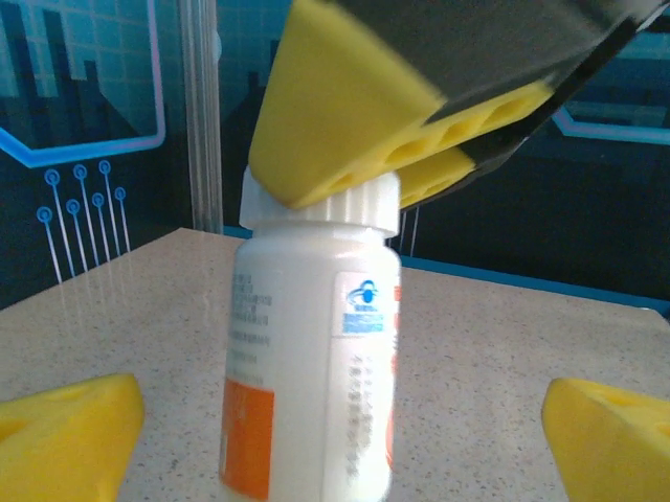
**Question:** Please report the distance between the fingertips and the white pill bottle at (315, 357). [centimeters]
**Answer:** approximately 1.3 cm

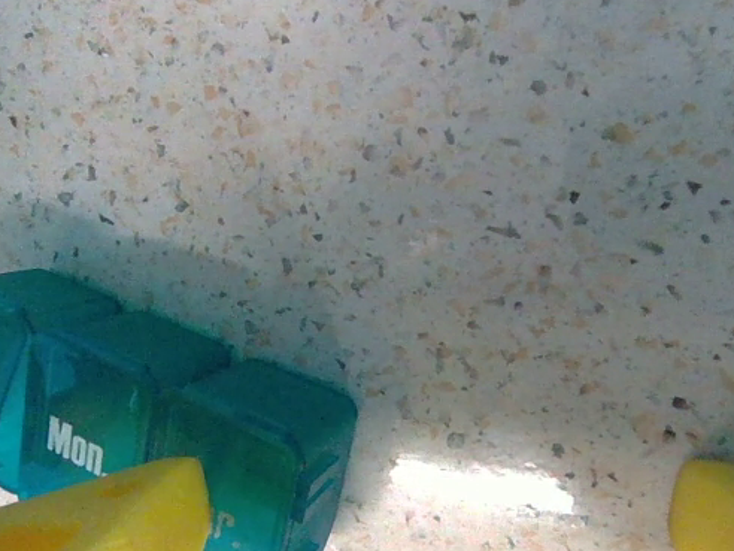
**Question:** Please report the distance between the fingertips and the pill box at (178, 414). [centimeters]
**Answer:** approximately 4.4 cm

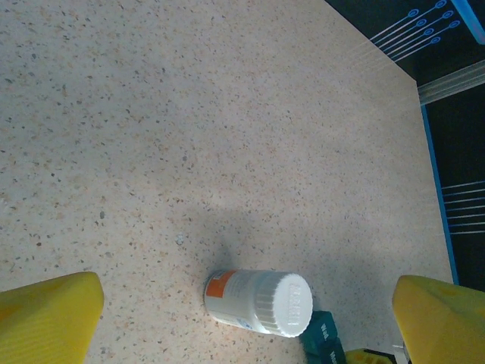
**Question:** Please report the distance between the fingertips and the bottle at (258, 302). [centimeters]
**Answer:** approximately 11.5 cm

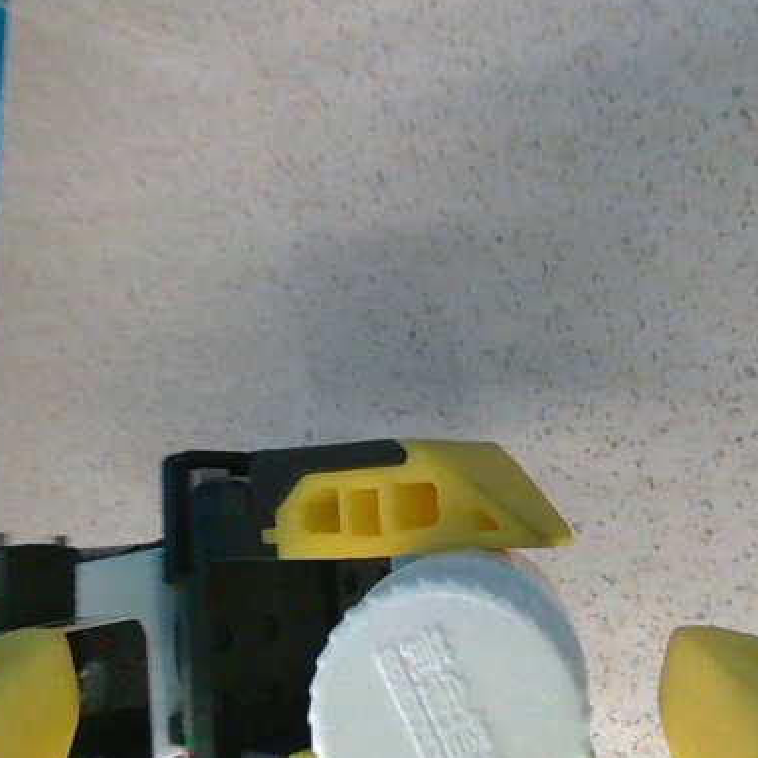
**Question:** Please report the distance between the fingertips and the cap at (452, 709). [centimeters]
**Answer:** approximately 2.4 cm

